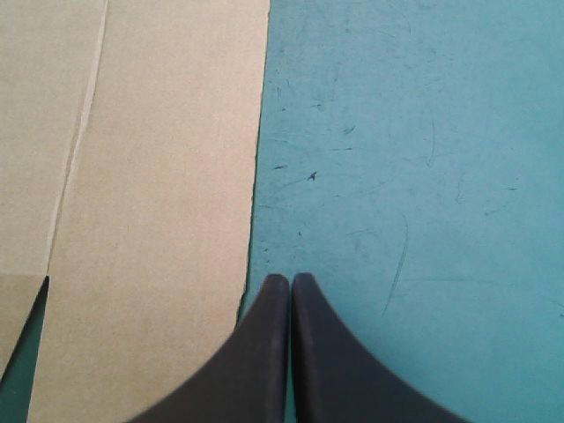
> Give me the depth of the cover at x=167, y=176.
237 mm
> Range to pixel x=404, y=87?
244 mm
> What is the depth value of pixel x=25, y=400?
205 mm
